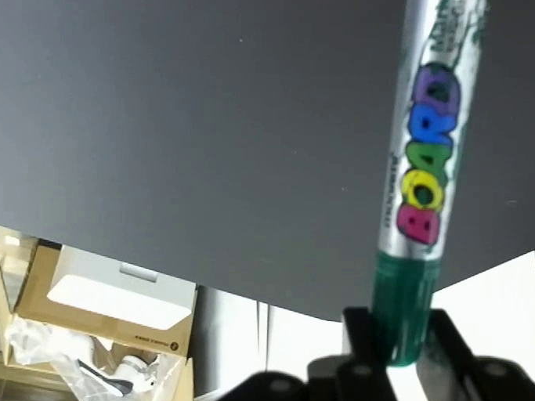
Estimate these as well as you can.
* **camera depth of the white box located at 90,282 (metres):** 1.49
